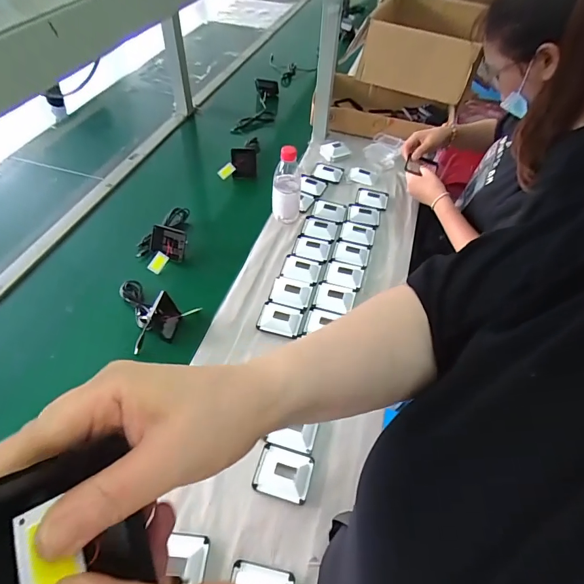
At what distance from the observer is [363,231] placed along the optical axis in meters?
0.93

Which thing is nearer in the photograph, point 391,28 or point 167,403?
point 167,403

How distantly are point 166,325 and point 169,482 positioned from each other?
596 mm

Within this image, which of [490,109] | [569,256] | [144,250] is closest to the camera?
[569,256]

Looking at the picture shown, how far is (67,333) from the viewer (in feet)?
2.40

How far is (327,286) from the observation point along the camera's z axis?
0.81 meters

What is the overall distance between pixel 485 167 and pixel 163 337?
812 millimetres

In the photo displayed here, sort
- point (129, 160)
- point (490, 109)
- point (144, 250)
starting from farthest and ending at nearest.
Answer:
point (490, 109), point (129, 160), point (144, 250)

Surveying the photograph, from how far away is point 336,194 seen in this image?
1028mm

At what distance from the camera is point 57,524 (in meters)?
0.14

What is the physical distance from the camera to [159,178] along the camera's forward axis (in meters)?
1.06

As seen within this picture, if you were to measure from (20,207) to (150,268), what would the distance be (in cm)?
43.7

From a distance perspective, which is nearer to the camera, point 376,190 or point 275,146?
point 376,190

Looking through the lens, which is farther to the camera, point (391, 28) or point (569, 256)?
point (391, 28)

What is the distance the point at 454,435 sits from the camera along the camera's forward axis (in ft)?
0.71

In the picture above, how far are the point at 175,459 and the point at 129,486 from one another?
19 millimetres

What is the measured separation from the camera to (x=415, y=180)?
0.96m

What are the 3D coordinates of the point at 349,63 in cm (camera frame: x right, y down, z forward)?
(22.1, -87.0, 149.5)

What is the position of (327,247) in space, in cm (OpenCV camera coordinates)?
(8.0, -10.0, 89.0)

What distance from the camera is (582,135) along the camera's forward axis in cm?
70.6

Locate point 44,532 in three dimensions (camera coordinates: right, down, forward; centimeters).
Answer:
(-8.9, 8.6, 14.1)

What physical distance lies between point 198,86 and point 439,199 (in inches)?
40.30

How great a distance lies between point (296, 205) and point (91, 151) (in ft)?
2.47
